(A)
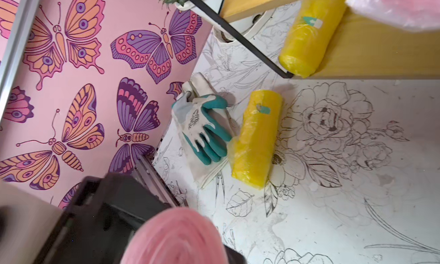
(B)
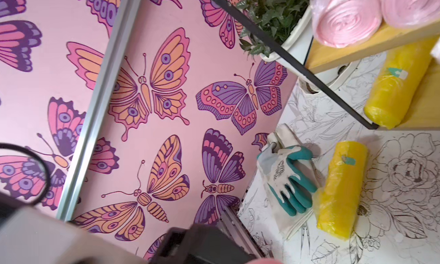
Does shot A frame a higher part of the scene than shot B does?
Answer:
no
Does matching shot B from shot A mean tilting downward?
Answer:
no
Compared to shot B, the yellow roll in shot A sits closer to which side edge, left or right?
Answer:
left
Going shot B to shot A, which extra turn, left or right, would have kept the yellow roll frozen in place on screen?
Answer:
left
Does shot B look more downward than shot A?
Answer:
no
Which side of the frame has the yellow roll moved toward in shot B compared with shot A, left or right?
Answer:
right
